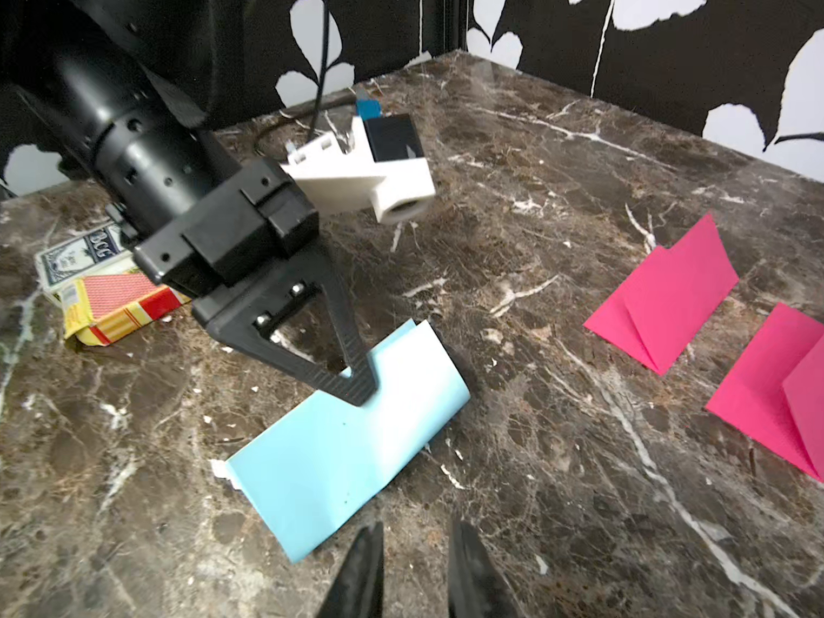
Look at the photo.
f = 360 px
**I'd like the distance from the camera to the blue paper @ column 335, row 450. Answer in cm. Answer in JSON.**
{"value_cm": 18.4}

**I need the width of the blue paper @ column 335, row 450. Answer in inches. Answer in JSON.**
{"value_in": 2.2}

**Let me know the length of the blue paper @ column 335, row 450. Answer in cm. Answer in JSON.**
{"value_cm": 11.7}

